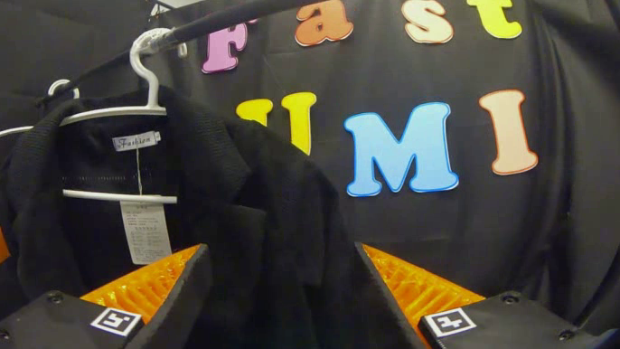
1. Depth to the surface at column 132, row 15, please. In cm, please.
101.6
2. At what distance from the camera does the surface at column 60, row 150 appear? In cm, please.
21.1
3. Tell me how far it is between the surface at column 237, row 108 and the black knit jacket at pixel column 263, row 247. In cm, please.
84.4
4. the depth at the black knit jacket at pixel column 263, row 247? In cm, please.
28.4
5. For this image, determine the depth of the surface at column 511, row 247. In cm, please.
74.1
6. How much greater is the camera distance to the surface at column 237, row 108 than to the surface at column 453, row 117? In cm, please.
20.7
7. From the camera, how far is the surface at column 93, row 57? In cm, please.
87.5
